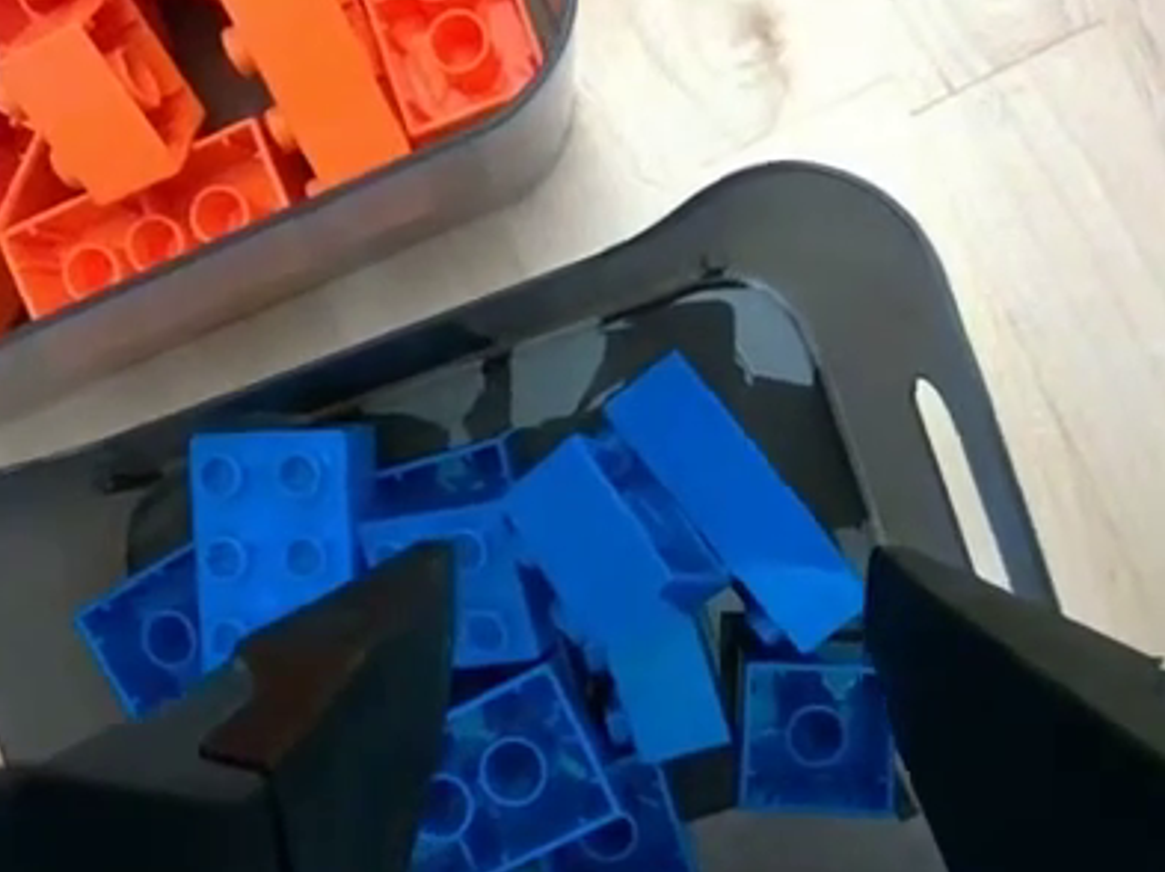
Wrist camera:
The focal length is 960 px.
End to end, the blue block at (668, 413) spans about 6.5 cm.
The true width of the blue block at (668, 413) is 1.9 cm.
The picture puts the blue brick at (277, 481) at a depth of 18.9 cm.
